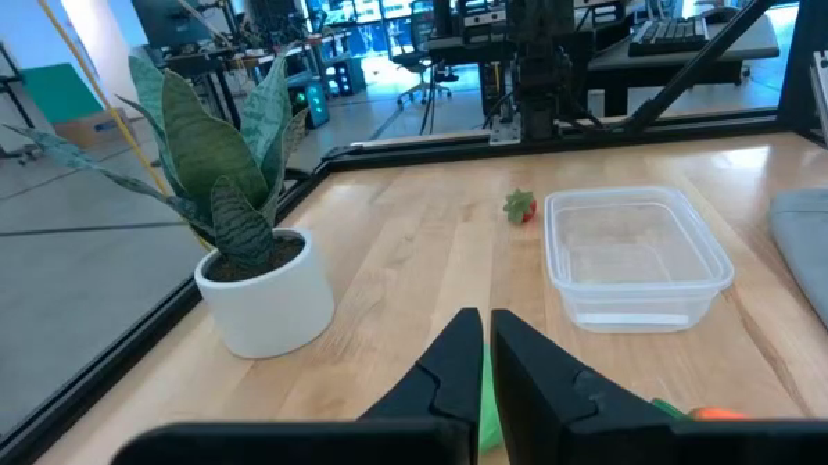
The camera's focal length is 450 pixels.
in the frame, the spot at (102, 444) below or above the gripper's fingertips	Below.
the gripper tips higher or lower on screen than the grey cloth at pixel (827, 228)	Lower.
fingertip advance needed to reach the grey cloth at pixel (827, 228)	27.9 cm.
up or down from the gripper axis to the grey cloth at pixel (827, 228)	Down.
